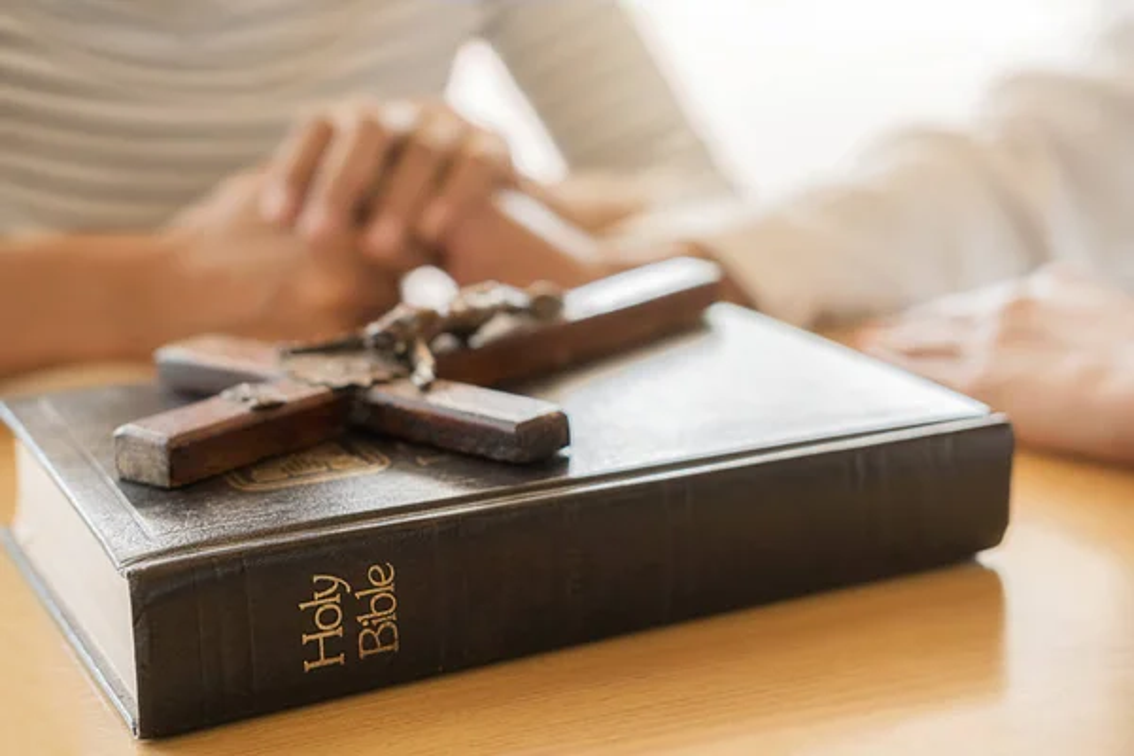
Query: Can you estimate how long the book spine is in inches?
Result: Roughly 8.0 inches
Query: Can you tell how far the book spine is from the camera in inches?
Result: Roughly 19.2 inches
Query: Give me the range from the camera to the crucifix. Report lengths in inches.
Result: Roughly 20.6 inches
